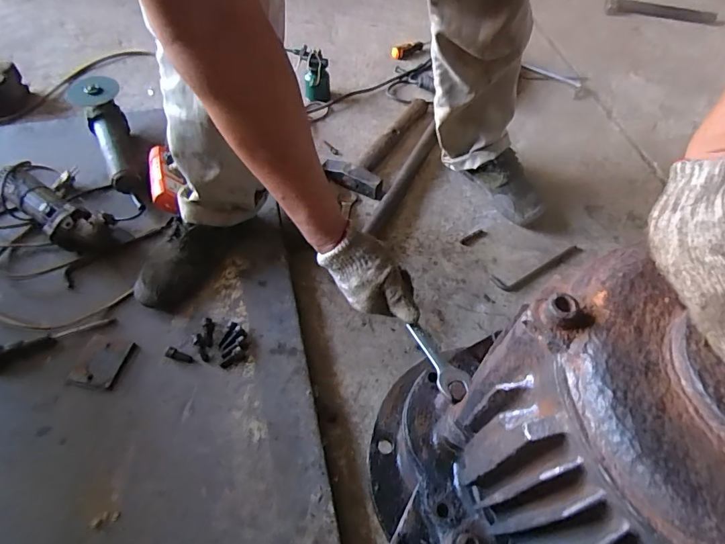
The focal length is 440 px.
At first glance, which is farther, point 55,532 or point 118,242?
point 118,242

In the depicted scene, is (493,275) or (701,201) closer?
(701,201)

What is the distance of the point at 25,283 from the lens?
73.8 centimetres

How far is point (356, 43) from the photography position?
124.9cm

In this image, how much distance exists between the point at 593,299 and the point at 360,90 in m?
1.029

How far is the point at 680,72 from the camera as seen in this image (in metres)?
1.210

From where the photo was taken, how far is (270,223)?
836 millimetres

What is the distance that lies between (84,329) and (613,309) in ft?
2.407

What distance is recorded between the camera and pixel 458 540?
35.5cm

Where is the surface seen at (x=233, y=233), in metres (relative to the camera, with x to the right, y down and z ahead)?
(-0.234, -0.070, 0.796)

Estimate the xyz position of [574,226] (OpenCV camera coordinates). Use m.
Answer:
(0.431, -0.092, 0.888)

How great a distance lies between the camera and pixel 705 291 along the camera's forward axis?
0.203 metres

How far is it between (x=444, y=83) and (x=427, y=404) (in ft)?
1.754

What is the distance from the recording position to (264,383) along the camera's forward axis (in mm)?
657

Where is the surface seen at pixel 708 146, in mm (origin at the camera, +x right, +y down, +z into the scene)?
(183, -66, 231)

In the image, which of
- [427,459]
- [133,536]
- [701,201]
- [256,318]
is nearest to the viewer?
[701,201]

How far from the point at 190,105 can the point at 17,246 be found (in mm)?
496

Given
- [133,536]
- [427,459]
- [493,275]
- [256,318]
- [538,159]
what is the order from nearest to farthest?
[427,459] < [133,536] < [256,318] < [493,275] < [538,159]

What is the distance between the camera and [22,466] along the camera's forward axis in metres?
0.582

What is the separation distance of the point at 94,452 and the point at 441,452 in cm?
47.5

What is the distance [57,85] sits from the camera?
1071 mm

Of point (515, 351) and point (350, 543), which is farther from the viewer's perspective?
point (350, 543)

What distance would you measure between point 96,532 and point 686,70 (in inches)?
65.58
